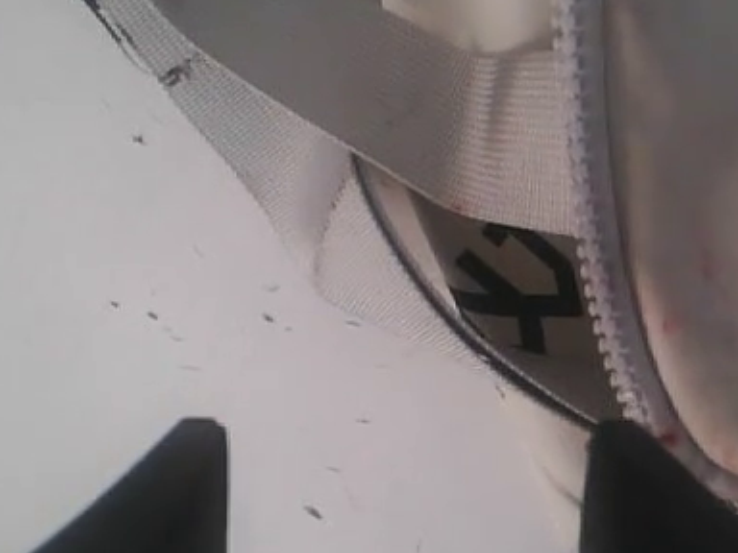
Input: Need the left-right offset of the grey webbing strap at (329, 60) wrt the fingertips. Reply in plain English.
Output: Compared with the fingertips, the grey webbing strap at (329, 60) sits off to the side by 1.9 cm left.
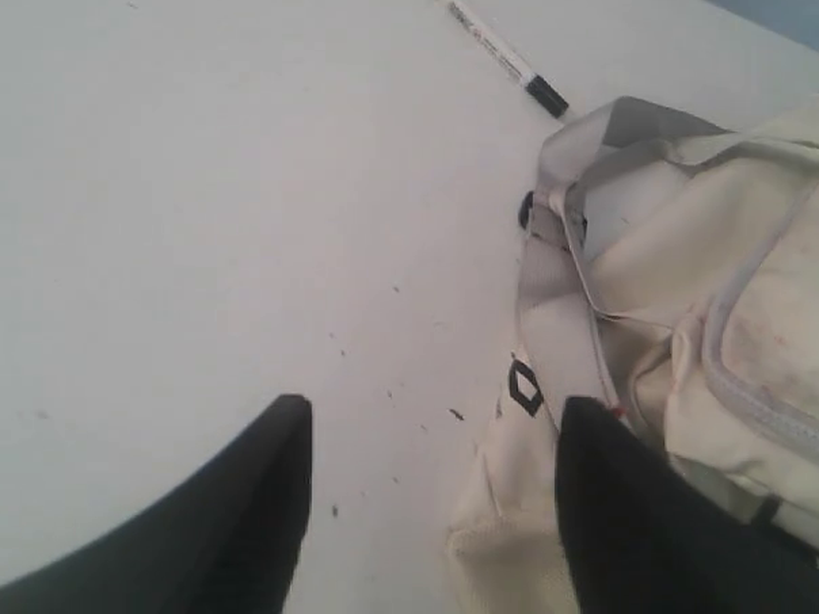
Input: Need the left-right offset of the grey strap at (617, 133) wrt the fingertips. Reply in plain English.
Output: Compared with the fingertips, the grey strap at (617, 133) sits off to the side by 13.3 cm right.
